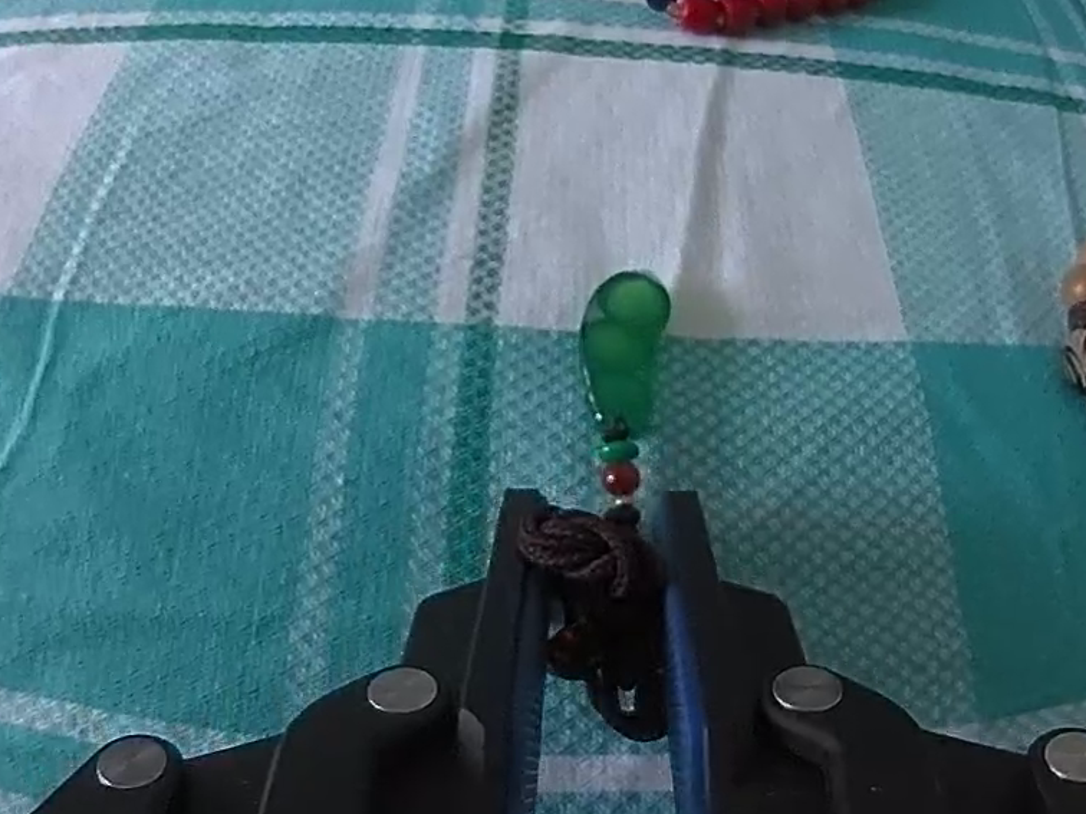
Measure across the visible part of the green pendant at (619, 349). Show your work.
Physical span ≈ 2.6 cm
Endpoints: (606, 424), (634, 271)
Span in pixels = √((634 − 606)² + (424 − 271)²) = 156 px
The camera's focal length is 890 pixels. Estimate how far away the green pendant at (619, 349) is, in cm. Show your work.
Depth = focal length × physical span / span in pixels = 890 × 2.6 / 156 = 14.8 cm
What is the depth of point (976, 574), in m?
0.13
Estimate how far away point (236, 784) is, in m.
0.07
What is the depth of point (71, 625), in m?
0.11
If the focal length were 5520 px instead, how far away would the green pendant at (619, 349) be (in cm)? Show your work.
Depth = focal length × physical span / span in pixels = 5520 × 2.6 / 156 = 92.0 cm
